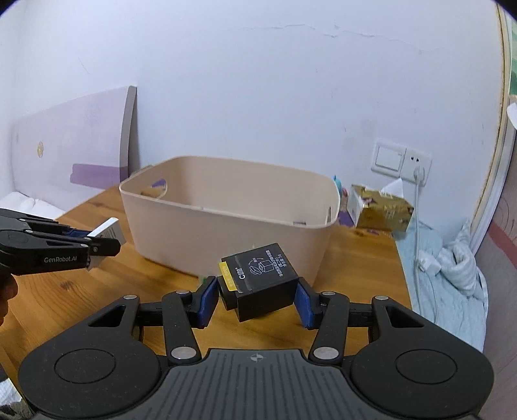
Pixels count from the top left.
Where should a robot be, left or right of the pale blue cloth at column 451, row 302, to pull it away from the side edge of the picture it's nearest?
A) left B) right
A
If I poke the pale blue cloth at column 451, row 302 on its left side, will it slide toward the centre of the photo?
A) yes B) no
B
